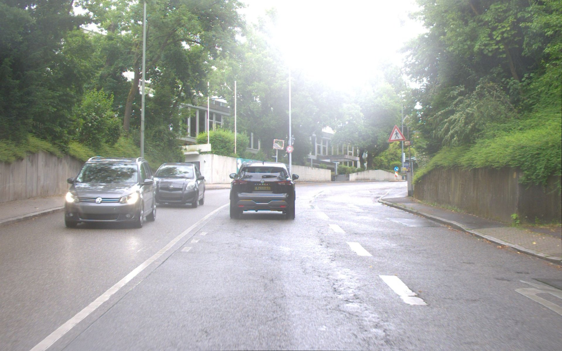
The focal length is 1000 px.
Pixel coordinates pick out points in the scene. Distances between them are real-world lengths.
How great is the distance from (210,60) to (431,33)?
2701 centimetres

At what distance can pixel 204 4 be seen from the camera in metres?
53.4

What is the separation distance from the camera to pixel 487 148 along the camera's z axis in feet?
91.8

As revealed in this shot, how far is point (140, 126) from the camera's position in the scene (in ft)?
193

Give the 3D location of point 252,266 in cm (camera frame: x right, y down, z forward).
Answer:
(-39, 137, 1467)

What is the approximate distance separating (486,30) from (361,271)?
17789 mm

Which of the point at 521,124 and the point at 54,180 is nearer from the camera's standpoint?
the point at 521,124

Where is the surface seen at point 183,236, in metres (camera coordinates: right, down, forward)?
(-1.90, 1.26, 19.88)

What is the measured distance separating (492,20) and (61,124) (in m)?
17.7

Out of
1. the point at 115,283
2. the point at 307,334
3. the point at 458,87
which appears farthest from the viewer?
the point at 458,87

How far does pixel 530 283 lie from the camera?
529 inches

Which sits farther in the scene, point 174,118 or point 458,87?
point 174,118

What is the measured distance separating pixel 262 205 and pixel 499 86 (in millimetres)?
9194

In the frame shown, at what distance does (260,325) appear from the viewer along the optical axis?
918 cm

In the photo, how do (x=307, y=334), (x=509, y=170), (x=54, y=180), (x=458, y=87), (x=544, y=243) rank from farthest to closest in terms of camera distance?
(x=54, y=180)
(x=458, y=87)
(x=509, y=170)
(x=544, y=243)
(x=307, y=334)

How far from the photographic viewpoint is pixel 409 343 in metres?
8.55

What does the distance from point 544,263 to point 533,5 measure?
1543 cm

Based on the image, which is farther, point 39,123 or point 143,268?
point 39,123

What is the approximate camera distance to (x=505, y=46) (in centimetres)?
3166

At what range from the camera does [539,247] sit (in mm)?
18932

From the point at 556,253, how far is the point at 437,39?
21.4 metres

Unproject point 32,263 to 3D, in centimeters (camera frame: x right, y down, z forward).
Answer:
(-361, 133, 1465)

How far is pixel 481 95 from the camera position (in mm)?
30252
